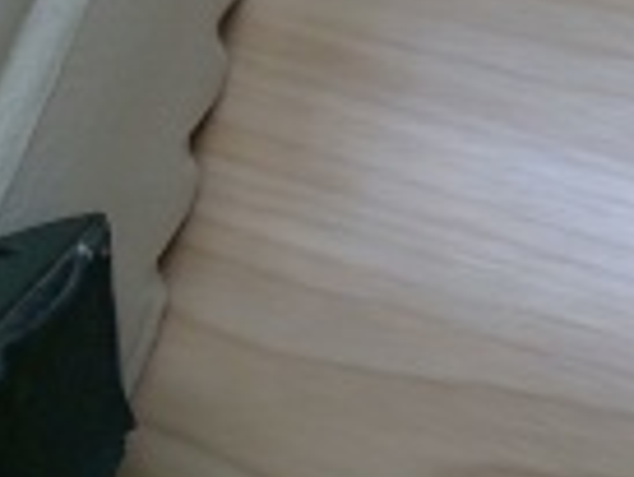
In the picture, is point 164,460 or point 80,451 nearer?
point 80,451

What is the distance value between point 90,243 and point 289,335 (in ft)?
0.123

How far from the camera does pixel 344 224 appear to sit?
124mm

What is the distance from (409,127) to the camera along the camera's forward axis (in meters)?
0.126

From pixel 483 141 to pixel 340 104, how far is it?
0.77 inches

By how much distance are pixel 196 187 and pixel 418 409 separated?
4.1 cm

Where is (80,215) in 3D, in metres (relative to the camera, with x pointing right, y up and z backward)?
(-0.021, 0.002, -0.095)

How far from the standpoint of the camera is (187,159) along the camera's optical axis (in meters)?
0.129

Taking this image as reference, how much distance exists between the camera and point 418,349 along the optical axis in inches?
4.61

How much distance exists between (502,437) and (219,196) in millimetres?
46

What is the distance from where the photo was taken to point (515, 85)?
0.124 meters

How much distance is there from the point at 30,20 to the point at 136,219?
0.026 meters

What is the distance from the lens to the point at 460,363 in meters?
0.115

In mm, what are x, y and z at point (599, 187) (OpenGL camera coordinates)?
(34, 6, -117)

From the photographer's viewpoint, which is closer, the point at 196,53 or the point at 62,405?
the point at 62,405

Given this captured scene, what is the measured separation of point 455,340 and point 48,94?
52mm

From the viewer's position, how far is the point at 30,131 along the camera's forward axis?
9.7cm

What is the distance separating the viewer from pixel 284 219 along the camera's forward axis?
0.127m

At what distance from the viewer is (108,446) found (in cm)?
9.0

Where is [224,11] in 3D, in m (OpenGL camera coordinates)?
(-0.012, 0.030, -0.135)
